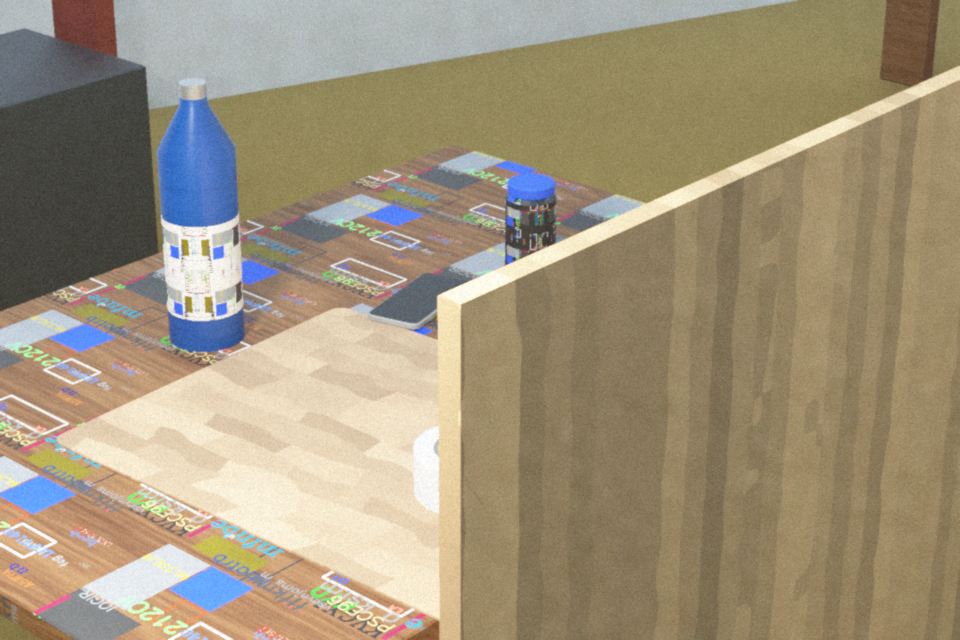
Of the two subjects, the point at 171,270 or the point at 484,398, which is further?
the point at 171,270

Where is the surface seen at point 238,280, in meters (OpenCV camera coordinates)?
(-0.278, -0.046, 2.316)

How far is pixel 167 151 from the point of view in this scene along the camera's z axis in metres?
2.235

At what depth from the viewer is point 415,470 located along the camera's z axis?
1997 mm

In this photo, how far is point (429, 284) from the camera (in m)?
2.474

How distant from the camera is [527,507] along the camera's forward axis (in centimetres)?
142.1

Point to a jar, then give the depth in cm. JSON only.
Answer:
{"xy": [529, 216], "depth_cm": 247.5}

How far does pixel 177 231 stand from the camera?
2264mm

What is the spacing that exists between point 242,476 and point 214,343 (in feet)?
1.012

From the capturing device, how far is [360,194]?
2.784 m

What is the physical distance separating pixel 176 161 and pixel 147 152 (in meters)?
1.870

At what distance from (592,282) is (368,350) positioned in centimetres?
94.3

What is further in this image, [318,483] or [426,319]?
[426,319]

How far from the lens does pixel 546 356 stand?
1.387 metres

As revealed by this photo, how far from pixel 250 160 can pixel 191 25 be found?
51.9 cm

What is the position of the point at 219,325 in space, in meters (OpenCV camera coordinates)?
(-0.300, 0.006, 2.312)

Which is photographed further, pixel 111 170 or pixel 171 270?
pixel 111 170

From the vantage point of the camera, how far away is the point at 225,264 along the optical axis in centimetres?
228.8
